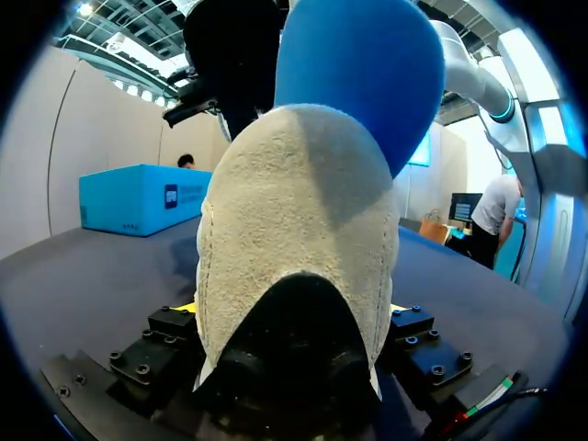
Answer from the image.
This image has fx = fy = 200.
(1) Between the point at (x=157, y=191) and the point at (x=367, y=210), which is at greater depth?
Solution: the point at (x=157, y=191)
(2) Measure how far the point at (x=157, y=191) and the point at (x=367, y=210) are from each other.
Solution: 408 mm
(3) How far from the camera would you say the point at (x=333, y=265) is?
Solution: 61 mm
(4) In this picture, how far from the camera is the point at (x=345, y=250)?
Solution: 62 mm
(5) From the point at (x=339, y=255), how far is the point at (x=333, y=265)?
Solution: 4 mm
